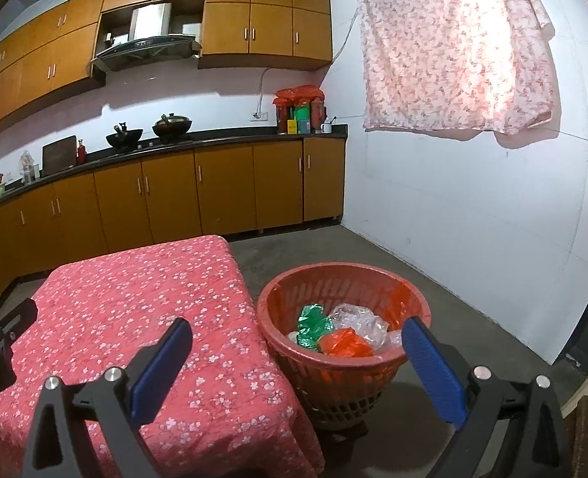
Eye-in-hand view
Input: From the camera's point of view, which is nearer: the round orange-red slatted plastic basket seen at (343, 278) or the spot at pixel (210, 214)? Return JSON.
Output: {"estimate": "round orange-red slatted plastic basket seen at (343, 278)"}
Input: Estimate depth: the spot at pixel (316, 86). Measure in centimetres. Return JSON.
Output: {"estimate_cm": 216.6}
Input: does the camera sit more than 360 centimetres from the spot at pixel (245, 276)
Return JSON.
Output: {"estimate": false}
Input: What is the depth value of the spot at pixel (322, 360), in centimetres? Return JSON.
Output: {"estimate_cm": 27.5}
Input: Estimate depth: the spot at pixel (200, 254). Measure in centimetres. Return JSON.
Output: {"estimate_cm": 56.6}
